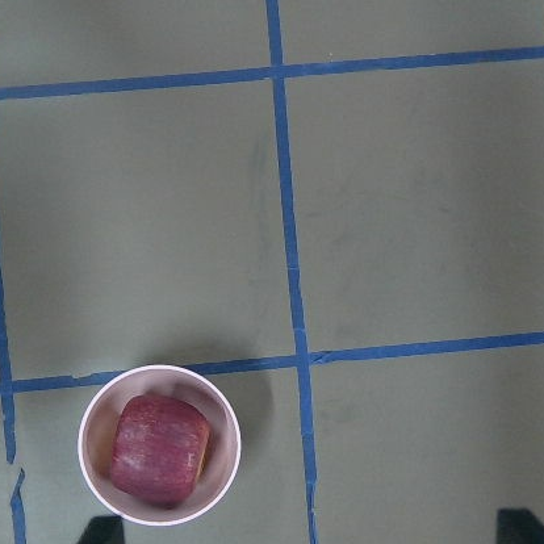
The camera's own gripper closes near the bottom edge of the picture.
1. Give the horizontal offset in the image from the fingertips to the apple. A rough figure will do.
9 cm left
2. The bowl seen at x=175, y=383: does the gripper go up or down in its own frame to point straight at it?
down
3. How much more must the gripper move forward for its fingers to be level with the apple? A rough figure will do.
about 29 cm
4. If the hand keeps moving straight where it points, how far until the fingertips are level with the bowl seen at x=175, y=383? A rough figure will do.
about 32 cm
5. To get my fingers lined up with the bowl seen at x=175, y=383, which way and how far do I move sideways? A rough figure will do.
8 cm left
